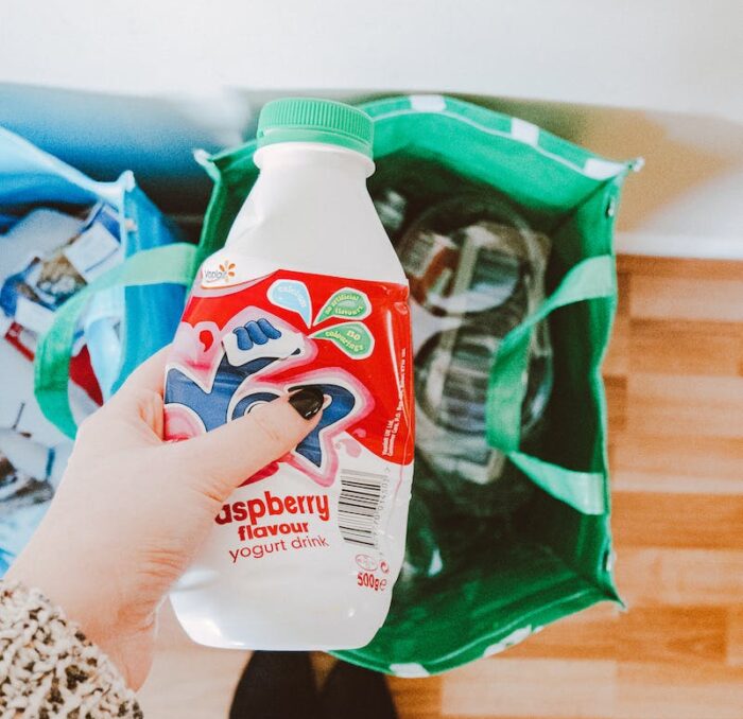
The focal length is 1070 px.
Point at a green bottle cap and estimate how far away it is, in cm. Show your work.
Position in the image: (315, 123)
Opposite edges: (258, 118), (373, 129)
Size in the image = √((373 - 258)² + (129 - 118)²) = 116 px
True size ≈ 3.8 cm
Distance = focal length · true size / size in the image = 1070 · 3.8 / 116 = 35.1 cm
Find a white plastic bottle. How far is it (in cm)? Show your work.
Position in the image: (289, 340)
Opposite edges: (293, 646), (310, 99)
Size in the image = √((310 - 293)² + (646 - 99)²) = 547 px
True size ≈ 18.2 cm
Distance = focal length · true size / size in the image = 1070 · 18.2 / 547 = 35.6 cm
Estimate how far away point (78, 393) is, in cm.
49.1
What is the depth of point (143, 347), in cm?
44.1
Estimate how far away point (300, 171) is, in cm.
35.5
